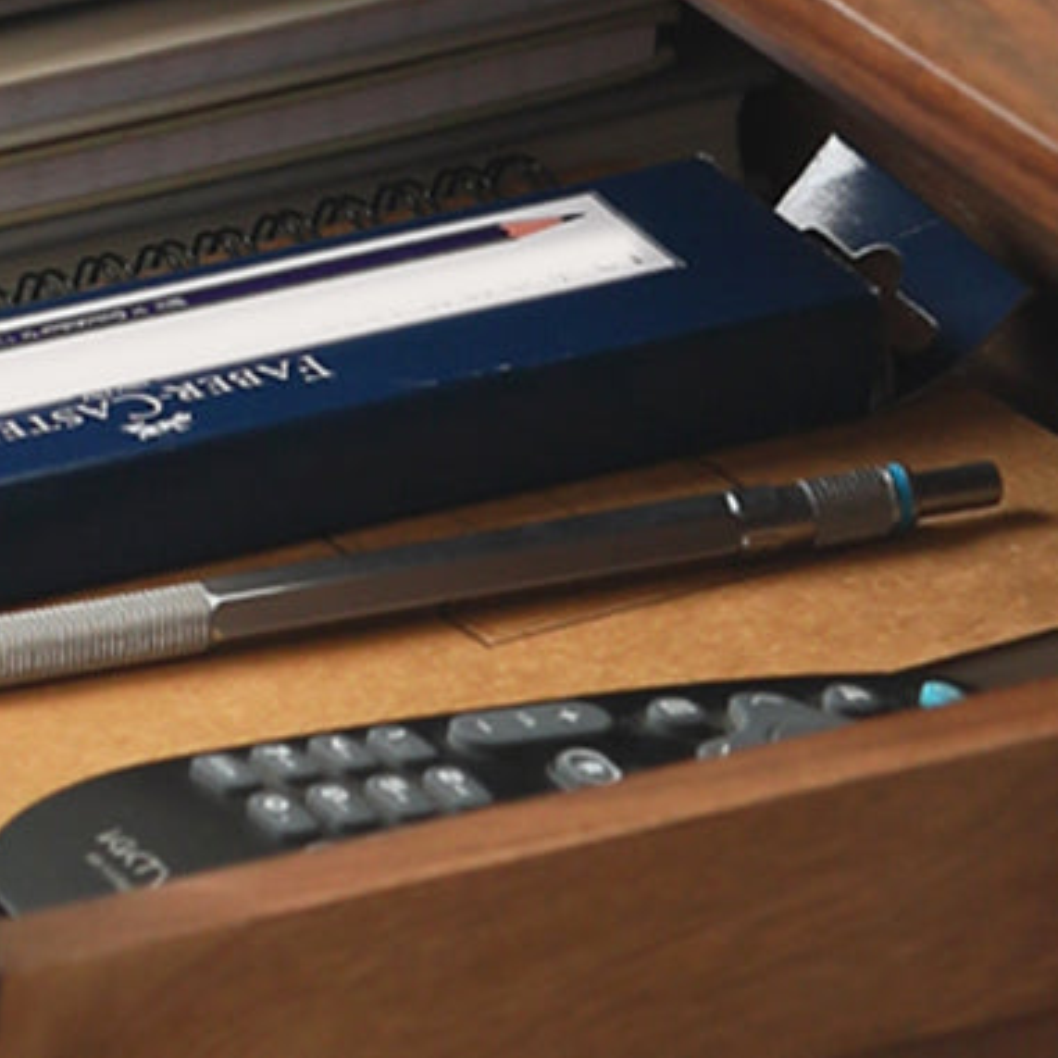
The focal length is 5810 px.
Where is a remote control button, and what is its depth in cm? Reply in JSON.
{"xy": [526, 726], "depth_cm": 64.6}
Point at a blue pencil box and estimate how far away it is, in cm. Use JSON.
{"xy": [248, 406], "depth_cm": 69.4}
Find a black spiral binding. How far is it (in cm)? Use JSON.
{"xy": [93, 270], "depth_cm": 77.3}
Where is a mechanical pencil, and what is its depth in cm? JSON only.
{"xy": [420, 578], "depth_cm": 68.4}
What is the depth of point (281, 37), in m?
0.77
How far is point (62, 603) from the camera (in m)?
0.69
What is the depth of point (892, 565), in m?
0.70
